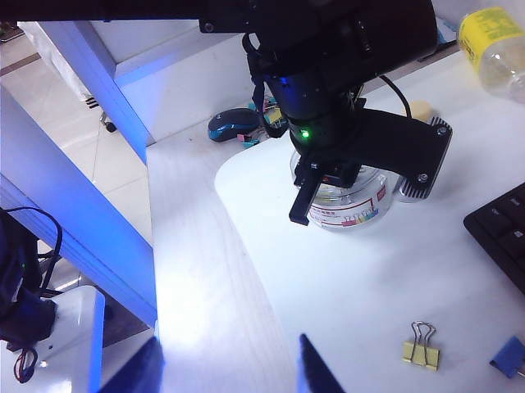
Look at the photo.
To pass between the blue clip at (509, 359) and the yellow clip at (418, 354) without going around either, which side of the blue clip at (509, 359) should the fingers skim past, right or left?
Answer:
Left.
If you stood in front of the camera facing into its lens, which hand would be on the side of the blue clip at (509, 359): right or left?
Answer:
Left.
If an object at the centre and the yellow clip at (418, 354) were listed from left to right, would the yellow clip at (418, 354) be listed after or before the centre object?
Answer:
After.
